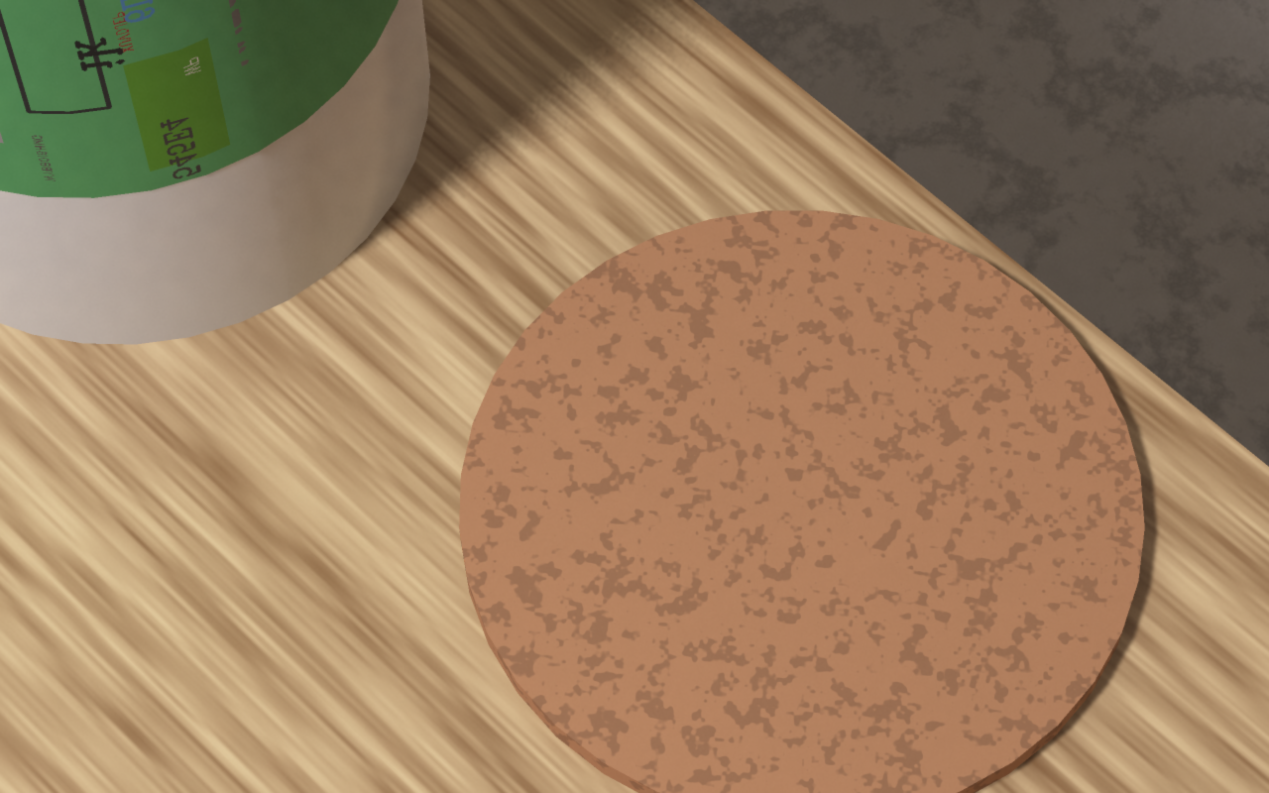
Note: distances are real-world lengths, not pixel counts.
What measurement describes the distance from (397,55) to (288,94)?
0.029m

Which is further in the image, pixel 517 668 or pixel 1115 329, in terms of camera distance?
pixel 1115 329

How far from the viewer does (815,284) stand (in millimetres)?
472

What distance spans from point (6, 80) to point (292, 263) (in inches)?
2.63

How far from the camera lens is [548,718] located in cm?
44.0

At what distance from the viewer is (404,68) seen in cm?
46.7

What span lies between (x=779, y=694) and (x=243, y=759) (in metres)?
0.073

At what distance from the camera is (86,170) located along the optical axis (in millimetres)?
432

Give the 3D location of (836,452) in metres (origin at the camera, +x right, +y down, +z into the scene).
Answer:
(0.028, 0.008, 0.459)

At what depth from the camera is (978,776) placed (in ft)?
1.429

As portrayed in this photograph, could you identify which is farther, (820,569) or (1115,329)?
(1115,329)

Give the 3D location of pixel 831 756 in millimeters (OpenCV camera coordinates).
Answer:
(26, 48, 437)

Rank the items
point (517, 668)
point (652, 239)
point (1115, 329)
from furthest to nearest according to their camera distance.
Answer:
point (1115, 329)
point (652, 239)
point (517, 668)

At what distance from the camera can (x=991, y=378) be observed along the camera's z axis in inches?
18.29

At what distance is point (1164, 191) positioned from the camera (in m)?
1.584

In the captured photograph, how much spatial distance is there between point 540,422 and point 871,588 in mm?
53

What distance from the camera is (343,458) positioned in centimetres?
46.4

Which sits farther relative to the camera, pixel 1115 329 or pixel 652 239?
pixel 1115 329

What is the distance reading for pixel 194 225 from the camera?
449 mm

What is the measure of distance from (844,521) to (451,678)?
0.059 m

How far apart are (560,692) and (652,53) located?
0.108 meters

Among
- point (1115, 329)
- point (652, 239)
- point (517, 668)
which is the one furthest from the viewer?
point (1115, 329)

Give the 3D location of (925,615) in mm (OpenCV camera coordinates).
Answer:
(40, 30, 447)
